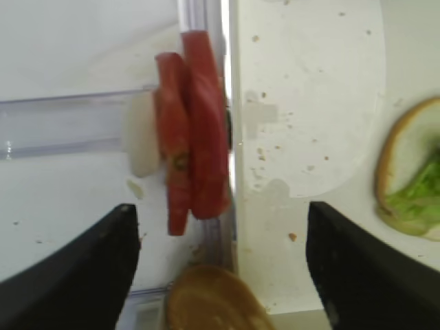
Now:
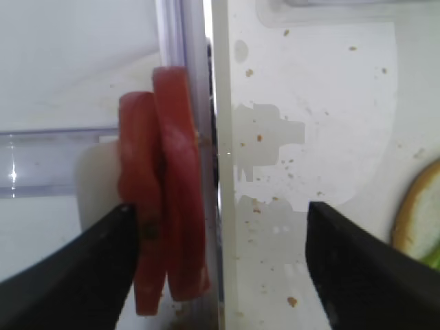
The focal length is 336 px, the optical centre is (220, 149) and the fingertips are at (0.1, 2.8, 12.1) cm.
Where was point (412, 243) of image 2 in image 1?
[393, 177]
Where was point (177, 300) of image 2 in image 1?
[202, 219]
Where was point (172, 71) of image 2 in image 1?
[198, 32]
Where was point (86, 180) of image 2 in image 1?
[133, 120]
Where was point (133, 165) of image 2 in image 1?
[171, 106]
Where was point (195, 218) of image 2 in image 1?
[219, 146]
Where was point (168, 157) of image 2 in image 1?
[196, 99]
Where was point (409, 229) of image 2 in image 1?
[390, 165]
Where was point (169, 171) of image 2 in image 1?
[196, 113]
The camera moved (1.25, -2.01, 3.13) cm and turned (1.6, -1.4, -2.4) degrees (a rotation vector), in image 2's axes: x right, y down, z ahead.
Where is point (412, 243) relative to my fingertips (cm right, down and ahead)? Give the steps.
In image 1: (393, 177)
Lens distortion: small
Corrected for the turn = (393, 177) rotated by (-1.6, 1.4, 2.4) degrees = (403, 194)
Disparity in y = 194 - 243 = -49 px
Pixels from centre = 194 - 149 = 45 px
Depth = (focal length · move down - pixels from centre · move ahead) / disparity = (336 · (-2.01) - 45 · 3.13) / (-49) = (-675.36 - 140.85) / (-49) = -816.21 / (-49) = 16.7 cm
Right of the camera ≈ 9.4 cm
Down from the camera ≈ 4.6 cm
Offset = (right, down, depth) - fingertips = (9.4, 4.6, 16.7) - (0.1, 2.8, 12.1) = (9.3, 1.8, 4.6) cm
Between the fingers? no
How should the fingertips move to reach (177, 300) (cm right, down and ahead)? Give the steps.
In image 1: (202, 219)
Lens distortion: small
Corrected for the turn = (202, 219) rotated by (-1.6, 1.4, 2.4) degrees = (207, 228)
Disparity in y = 228 - 300 = -72 px
Pixels from centre = 228 - 149 = 79 px
Depth = (focal length · move down - pixels from centre · move ahead) / disparity = (336 · (-2.01) - 79 · 3.13) / (-72) = (-675.36 - 247.27) / (-72) = -922.63 / (-72) = 12.8 cm
Right of the camera = (x - centre x) · depth / focal length = (177 - 220) · 12.8 / 336 = -1.6 cm
Down from the camera = (y - centre y) · depth / focal length = (300 - 149) · 12.8 / 336 = 5.8 cm
Offset = (right, down, depth) - fingertips = (-1.6, 5.8, 12.8) - (0.1, 2.8, 12.1) = (-1.7, 3.0, 0.7) cm
Between the fingers? no
